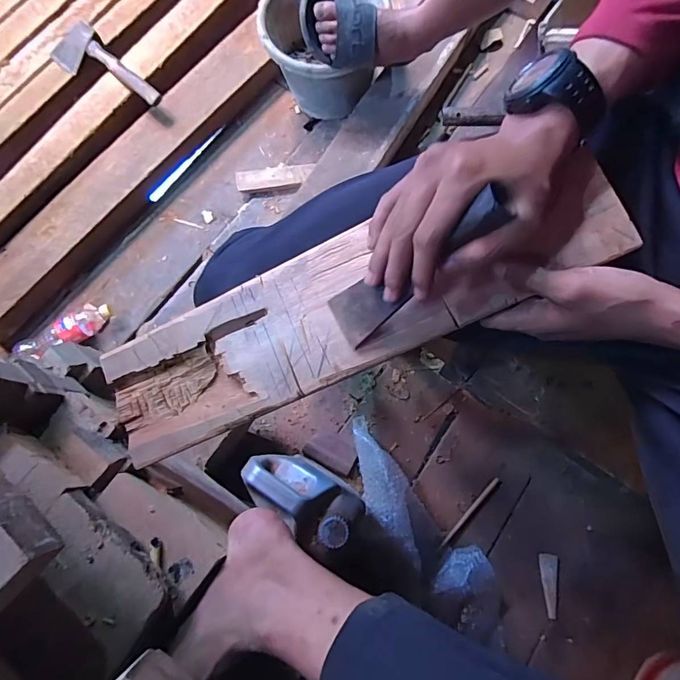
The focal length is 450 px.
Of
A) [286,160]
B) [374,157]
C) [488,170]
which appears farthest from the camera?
[286,160]

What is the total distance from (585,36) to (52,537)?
0.49 m

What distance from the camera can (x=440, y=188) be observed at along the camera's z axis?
11.18 inches

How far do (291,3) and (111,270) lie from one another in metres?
0.73

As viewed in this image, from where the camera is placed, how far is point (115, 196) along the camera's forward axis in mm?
983

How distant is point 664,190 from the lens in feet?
1.12

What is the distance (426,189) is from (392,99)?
0.87 meters

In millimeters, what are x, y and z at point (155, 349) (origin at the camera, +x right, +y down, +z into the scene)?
(-176, 9, 428)

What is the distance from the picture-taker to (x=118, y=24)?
1.03 metres

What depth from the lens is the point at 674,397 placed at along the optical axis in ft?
1.05

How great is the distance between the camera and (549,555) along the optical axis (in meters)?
0.89

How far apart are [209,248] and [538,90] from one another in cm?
85.2

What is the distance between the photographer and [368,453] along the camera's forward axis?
87.2cm

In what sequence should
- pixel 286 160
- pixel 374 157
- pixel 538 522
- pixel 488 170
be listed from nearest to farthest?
1. pixel 488 170
2. pixel 538 522
3. pixel 374 157
4. pixel 286 160

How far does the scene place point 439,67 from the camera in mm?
1071

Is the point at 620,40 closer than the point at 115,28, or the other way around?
the point at 620,40

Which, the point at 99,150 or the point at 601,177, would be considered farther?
the point at 99,150

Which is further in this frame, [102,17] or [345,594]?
[102,17]

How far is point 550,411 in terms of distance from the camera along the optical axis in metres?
0.46

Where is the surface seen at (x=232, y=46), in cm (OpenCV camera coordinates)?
(-25.9, -70.5, 107.7)

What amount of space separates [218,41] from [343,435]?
97.0 cm

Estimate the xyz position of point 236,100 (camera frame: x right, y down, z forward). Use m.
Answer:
(-0.248, -0.576, 1.078)

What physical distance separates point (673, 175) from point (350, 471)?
2.367ft
